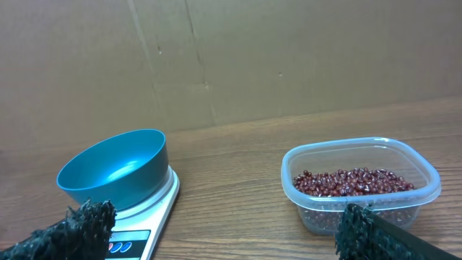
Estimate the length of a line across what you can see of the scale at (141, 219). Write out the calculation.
True size ≈ 6.0 cm
Opposite edges: (128, 208), (164, 224)
Apparent size = sqrt((164 - 128)^2 + (224 - 208)^2) = 39 px
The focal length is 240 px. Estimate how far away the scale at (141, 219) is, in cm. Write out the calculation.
Depth = focal length * true size / apparent size = 240 * 6.0 / 39 = 36.9 cm
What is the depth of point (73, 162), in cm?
38.7
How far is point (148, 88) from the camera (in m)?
0.640
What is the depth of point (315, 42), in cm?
53.2
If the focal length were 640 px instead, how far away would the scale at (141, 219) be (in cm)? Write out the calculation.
Depth = focal length * true size / apparent size = 640 * 6.0 / 39 = 98.5 cm
